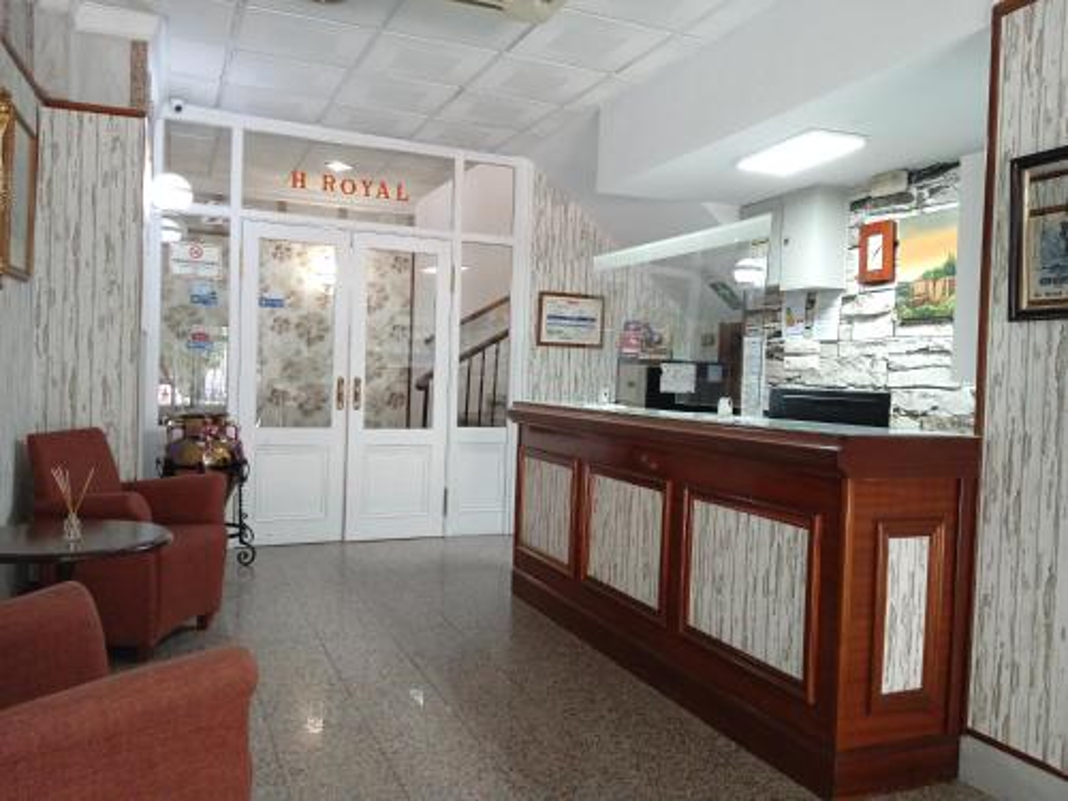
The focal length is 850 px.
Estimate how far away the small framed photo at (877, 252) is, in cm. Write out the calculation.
Endpoints: (878, 220), (877, 286)
Real span ≈ 38.6 cm
Apparent span = √((878 − 877)² + (286 − 220)²) = 66 px
Depth = focal length × real span / apparent span = 850 × 38.6 / 66 = 497.1 cm
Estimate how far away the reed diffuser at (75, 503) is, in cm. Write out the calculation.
Endpoints: (69, 470), (66, 540)
Real span ≈ 25.1 cm
Apparent span = √((69 − 66)² + (540 − 470)²) = 70 px
Depth = focal length × real span / apparent span = 850 × 25.1 / 70 = 304.8 cm
